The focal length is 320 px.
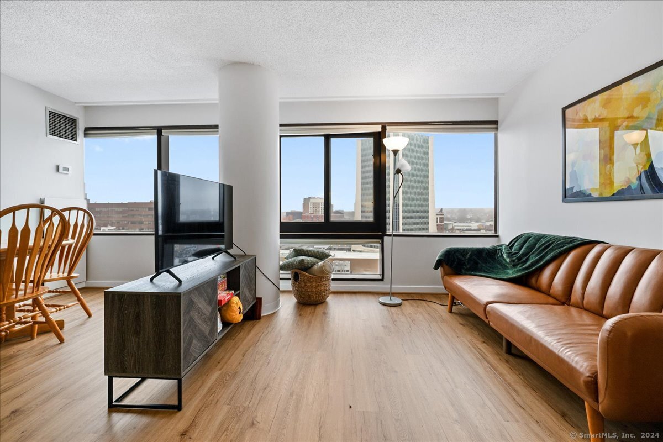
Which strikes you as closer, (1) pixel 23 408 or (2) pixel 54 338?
(1) pixel 23 408

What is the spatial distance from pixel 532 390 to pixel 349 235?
8.29ft

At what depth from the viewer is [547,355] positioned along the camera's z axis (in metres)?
1.58

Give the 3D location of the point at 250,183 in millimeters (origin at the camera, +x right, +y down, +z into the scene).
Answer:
(-769, -355, 3035)

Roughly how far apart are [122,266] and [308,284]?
262 cm

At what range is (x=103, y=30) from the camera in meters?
2.50

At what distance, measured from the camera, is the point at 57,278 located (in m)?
2.64

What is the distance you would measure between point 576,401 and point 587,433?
0.95ft

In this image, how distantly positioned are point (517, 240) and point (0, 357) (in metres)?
4.25

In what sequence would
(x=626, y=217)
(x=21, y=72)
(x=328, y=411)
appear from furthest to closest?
(x=21, y=72) > (x=626, y=217) > (x=328, y=411)

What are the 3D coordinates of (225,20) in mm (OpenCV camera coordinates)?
(-787, -1487, 2363)

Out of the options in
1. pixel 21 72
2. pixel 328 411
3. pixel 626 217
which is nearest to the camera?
pixel 328 411

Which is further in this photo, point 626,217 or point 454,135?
point 454,135

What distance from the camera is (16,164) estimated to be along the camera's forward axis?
339cm

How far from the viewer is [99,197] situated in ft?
14.1

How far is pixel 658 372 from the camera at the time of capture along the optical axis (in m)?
1.23

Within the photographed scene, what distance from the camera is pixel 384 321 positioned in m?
2.93

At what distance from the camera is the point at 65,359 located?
2.16m

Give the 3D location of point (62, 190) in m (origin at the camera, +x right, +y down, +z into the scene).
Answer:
(-3.30, -0.38, 3.93)

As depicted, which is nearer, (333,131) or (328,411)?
(328,411)

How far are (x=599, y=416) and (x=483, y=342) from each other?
1142mm

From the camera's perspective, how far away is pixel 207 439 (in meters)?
1.40

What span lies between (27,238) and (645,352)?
3.23 metres
